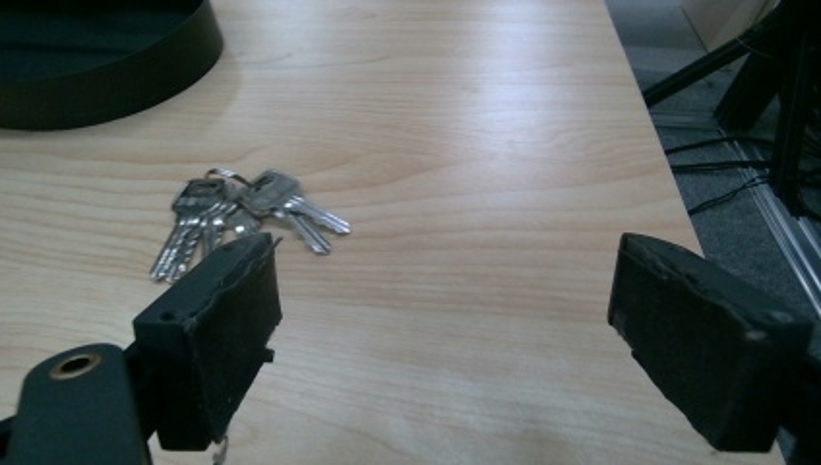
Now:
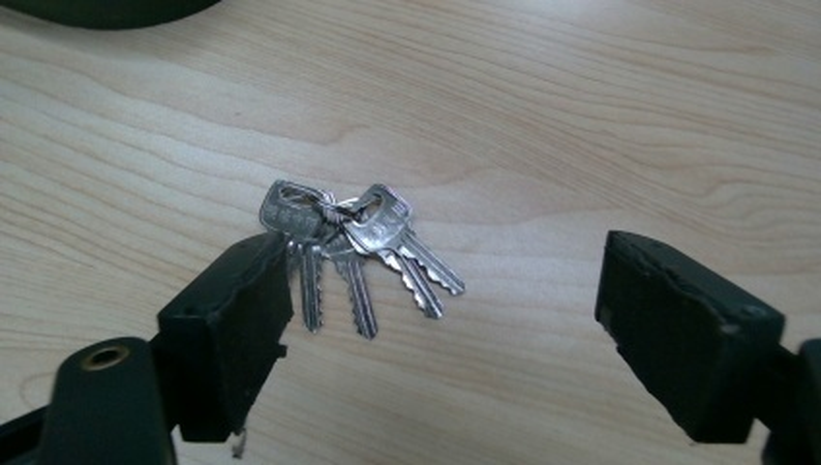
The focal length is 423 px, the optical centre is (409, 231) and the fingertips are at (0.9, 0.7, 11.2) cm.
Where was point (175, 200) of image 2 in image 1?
[103, 213]
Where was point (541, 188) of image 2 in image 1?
[409, 159]
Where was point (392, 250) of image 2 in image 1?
[281, 209]
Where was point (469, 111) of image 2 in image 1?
[347, 126]
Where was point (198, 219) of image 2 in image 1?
[120, 222]
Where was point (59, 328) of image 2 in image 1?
out of view
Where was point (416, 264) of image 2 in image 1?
[304, 217]
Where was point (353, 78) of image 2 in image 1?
[256, 124]
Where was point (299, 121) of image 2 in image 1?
[211, 152]
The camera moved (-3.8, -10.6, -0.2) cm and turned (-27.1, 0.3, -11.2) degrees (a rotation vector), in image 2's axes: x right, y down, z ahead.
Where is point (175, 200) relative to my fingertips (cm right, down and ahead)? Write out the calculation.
In image 1: (103, 213)
Lens distortion: small
Without the rotation = (103, 213) rotated by (27.1, -0.3, 11.2) degrees = (74, -85)
Parallax in y = -85 − 200 = -285 px
Pixels from centre = -85 − 231 = -316 px
Depth = (focal length × move down − pixels from centre × move ahead) / parallax = (423 × (-10.6) − (-316) × (-0.2)) / (-285) = (-4483.8 − 63.2) / (-285) = -4547 / (-285) = 16.0 cm
Right of the camera = (x − centre x) × depth / focal length = (175 − 409) × 16.0 / 423 = -8.9 cm
Down from the camera = (y − centre y) × depth / focal length = (200 − 231) × 16.0 / 423 = -1.2 cm
From the fingertips = (right, down, depth) − fingertips = (-8.9, -1.2, 16.0) − (0.9, 0.7, 11.2) = (-9.8, -1.9, 4.8) cm
Between the fingers? no
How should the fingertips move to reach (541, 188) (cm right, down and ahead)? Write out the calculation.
In image 1: (409, 159)
Lens distortion: small
Without the rotation = (409, 159) rotated by (27.1, -0.3, 11.2) degrees = (447, -82)
Parallax in y = -82 − 188 = -270 px
Pixels from centre = -82 − 231 = -313 px
Depth = (focal length × move down − pixels from centre × move ahead) / parallax = (423 × (-10.6) − (-313) × (-0.2)) / (-270) = (-4483.8 − 62.6) / (-270) = -4546.4 / (-270) = 16.8 cm
Right of the camera = (x − centre x) × depth / focal length = (541 − 409) × 16.8 / 423 = 5.2 cm
Down from the camera = (y − centre y) × depth / focal length = (188 − 231) × 16.8 / 423 = -1.7 cm
From the fingertips = (right, down, depth) − fingertips = (5.2, -1.7, 16.8) − (0.9, 0.7, 11.2) = (4.3, -2.4, 5.6) cm
Between the fingers? no
